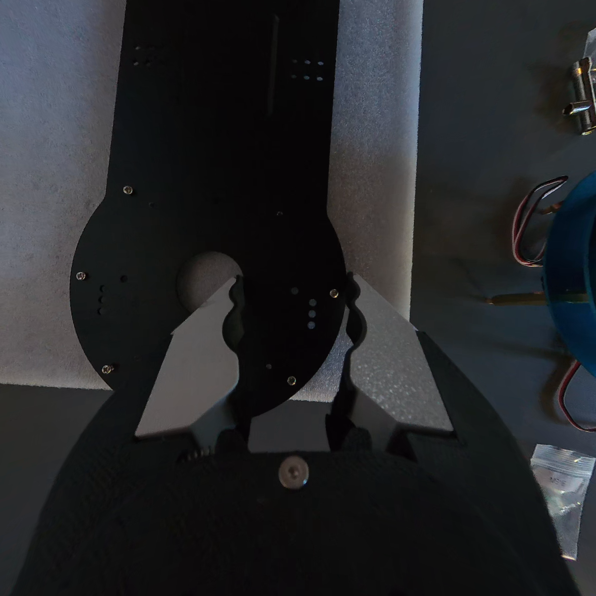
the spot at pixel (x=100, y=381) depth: 6 inches
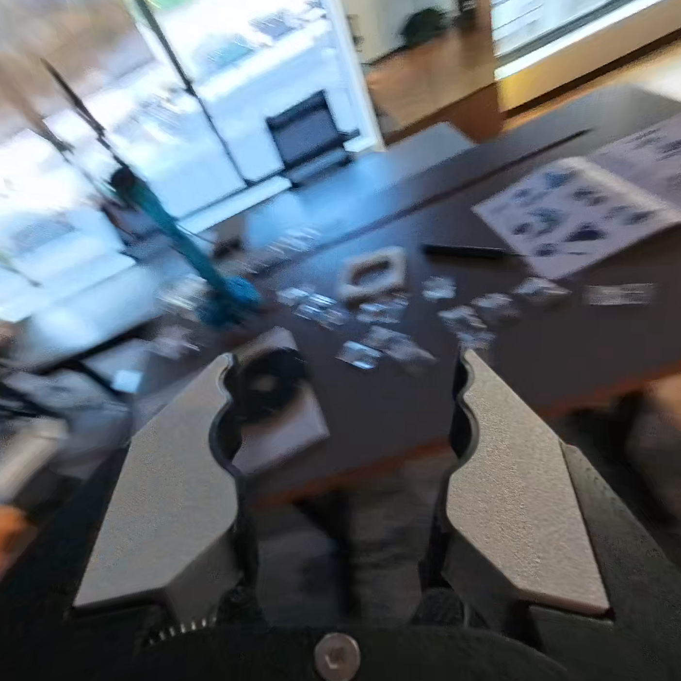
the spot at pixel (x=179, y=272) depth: 87 inches
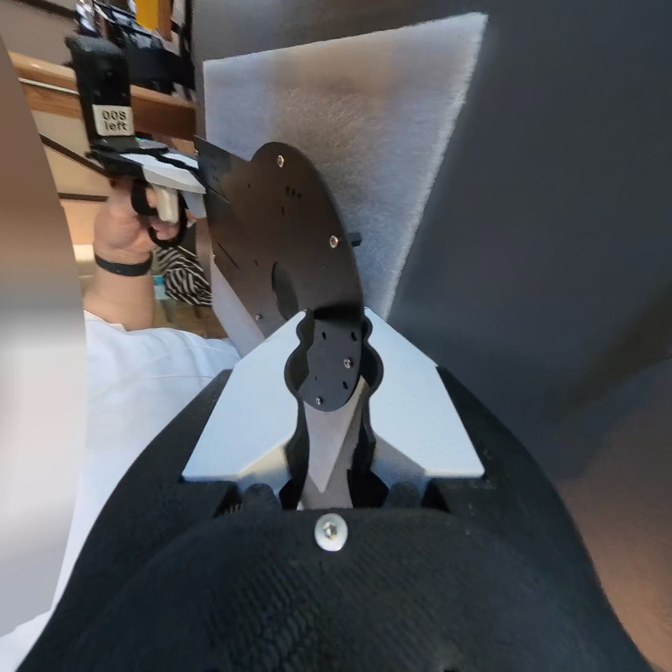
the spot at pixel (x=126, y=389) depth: 11 inches
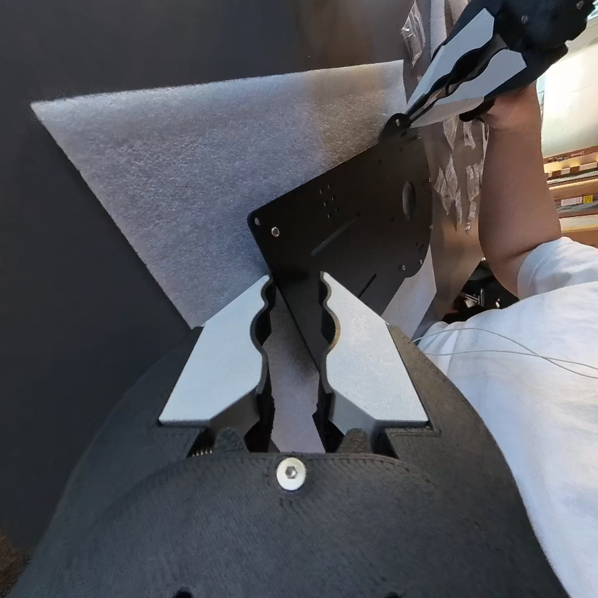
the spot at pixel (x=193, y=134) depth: 5 inches
